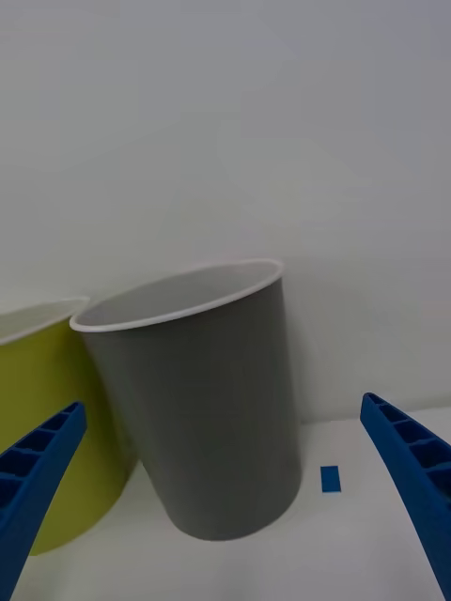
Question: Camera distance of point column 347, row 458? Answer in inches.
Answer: 16 inches

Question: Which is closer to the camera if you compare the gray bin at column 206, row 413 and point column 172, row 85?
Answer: the gray bin at column 206, row 413

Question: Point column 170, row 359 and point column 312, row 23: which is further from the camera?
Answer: point column 312, row 23

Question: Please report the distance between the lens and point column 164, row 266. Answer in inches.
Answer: 18 inches

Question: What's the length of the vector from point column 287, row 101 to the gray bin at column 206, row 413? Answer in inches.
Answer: 13 inches

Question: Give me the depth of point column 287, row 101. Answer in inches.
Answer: 15 inches

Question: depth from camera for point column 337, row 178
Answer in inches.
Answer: 15 inches

